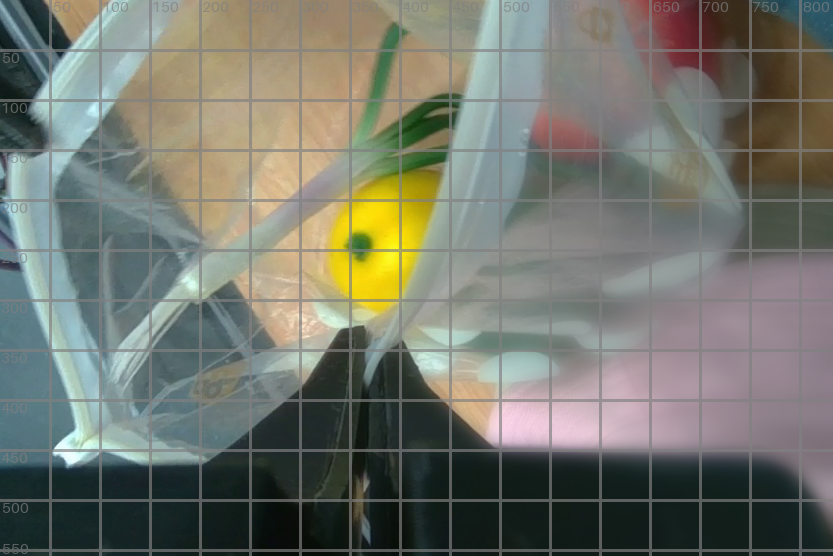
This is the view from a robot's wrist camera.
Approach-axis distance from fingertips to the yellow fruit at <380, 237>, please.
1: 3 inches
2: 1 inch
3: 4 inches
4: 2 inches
3
